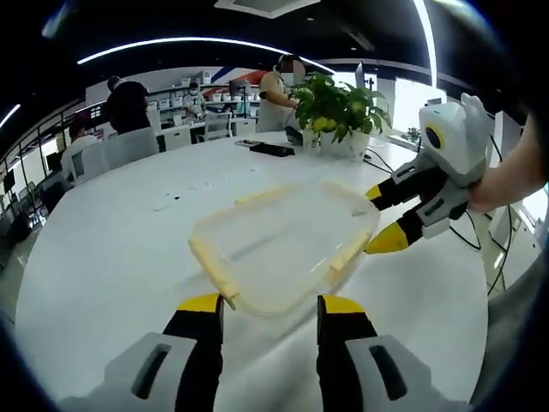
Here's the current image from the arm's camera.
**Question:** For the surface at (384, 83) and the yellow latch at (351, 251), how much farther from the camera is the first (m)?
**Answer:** around 3.86 m

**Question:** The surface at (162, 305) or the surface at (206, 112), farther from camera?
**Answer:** the surface at (206, 112)

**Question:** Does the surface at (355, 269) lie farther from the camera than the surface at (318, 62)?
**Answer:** no

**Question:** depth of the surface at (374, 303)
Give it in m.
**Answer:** around 0.15 m

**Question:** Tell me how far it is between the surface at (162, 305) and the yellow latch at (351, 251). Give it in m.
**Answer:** around 0.19 m

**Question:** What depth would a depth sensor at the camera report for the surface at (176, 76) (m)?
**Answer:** around 3.65 m

